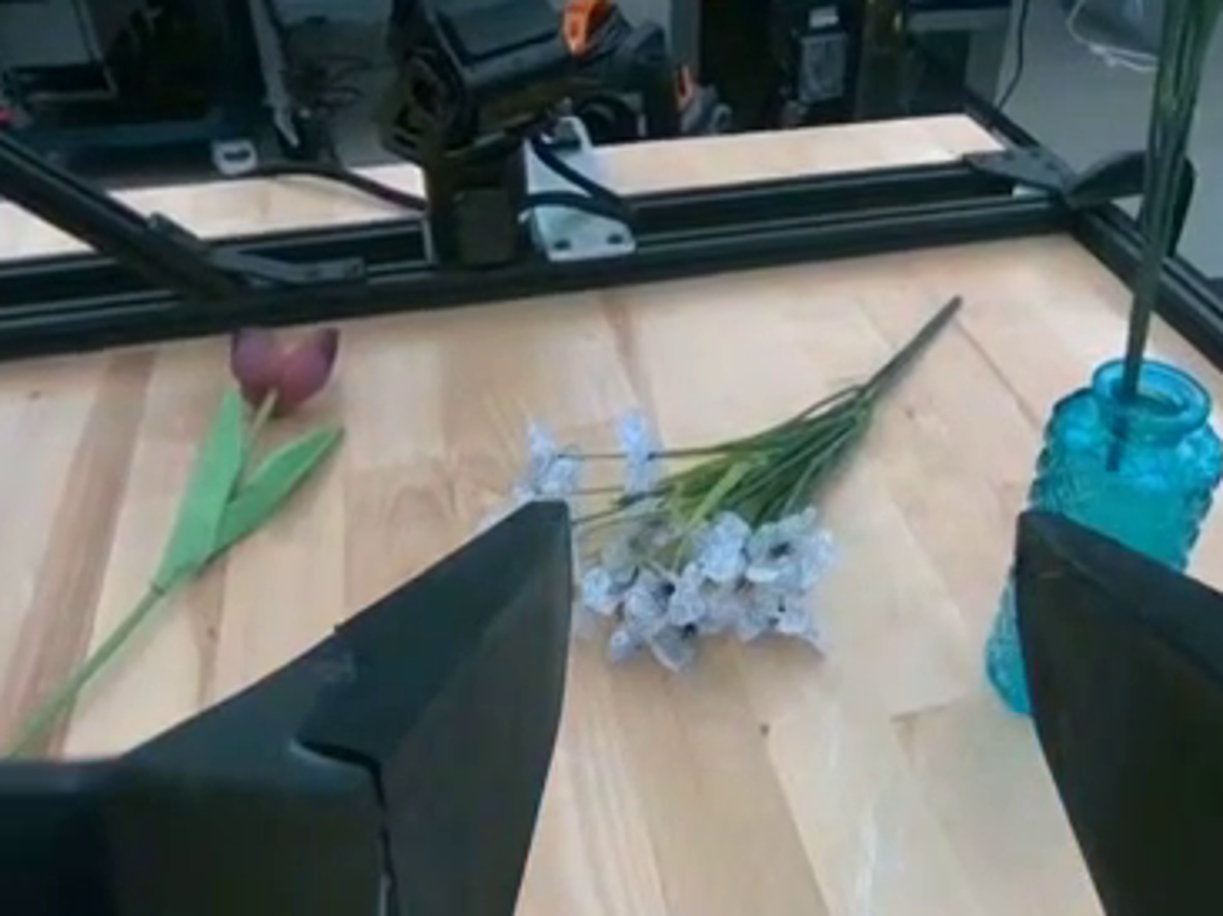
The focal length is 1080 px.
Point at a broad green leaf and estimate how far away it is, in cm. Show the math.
Position in the image: (285, 466)
Edge pixels: (218, 536), (322, 432)
Apparent size = √((322 − 218)² + (536 − 432)²) = 147 px
True size ≈ 6.6 cm
Distance from the camera = focal length × true size ÷ apparent size = 1080 × 6.6 ÷ 147 = 48.5 cm
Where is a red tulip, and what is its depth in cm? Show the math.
Position in the image: (279, 372)
Edge pixels: (232, 372), (332, 372)
Apparent size = 332 − 232 = 100 px
True size ≈ 4.5 cm
Distance from the camera = focal length × true size ÷ apparent size = 1080 × 4.5 ÷ 100 = 48.6 cm
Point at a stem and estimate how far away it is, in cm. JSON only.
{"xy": [48, 713], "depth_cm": 37.4}
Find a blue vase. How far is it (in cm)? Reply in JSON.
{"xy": [1134, 452], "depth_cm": 32.5}
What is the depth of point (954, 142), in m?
0.766
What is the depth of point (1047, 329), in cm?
58.7
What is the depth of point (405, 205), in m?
0.673
